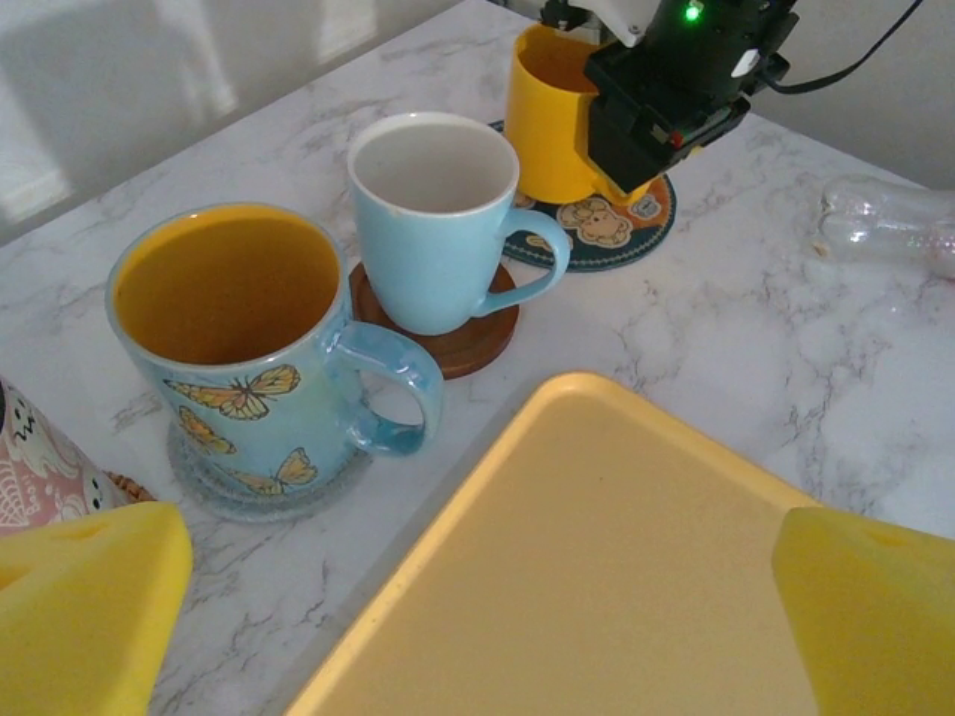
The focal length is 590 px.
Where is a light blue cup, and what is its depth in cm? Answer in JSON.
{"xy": [434, 224], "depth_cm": 26.0}
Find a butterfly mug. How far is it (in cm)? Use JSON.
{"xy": [239, 343], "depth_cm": 28.8}
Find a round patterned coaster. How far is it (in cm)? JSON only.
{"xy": [612, 233], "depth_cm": 42.5}
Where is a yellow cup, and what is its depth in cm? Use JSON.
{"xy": [549, 111], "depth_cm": 35.9}
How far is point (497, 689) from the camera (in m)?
0.25
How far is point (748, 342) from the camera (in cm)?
37.8
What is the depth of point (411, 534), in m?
0.29
